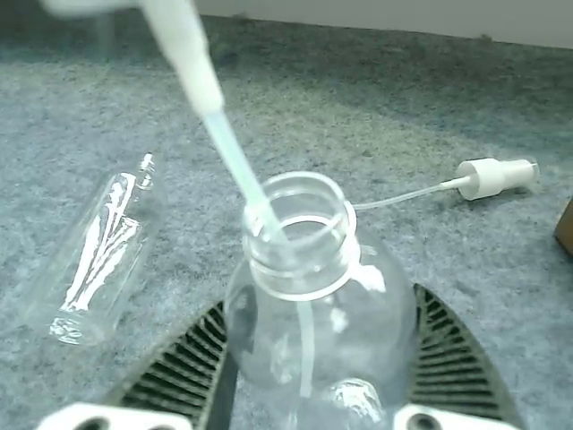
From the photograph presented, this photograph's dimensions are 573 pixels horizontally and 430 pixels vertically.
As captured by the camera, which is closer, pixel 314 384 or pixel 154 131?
pixel 314 384

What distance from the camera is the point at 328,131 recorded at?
0.979 ft

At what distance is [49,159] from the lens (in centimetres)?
29.5

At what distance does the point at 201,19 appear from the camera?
44.8 centimetres

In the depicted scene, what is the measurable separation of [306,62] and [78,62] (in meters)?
0.226

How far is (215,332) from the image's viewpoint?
104 millimetres

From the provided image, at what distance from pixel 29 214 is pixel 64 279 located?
0.218 ft

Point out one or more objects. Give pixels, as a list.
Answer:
- clear bottle (309, 296)

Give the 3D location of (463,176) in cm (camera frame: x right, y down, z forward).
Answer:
(10.0, -2.4, 24.5)

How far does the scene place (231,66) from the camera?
0.374 meters

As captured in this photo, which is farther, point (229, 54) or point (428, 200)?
point (229, 54)

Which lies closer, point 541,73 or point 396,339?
point 396,339

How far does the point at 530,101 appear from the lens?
12.07 inches

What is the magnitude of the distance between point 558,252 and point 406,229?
7.8cm

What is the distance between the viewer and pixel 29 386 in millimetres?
182

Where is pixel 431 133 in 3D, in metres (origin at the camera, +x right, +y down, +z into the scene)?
(0.096, -0.059, 0.289)

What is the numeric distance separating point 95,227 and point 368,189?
0.557 feet

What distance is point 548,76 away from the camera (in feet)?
1.075
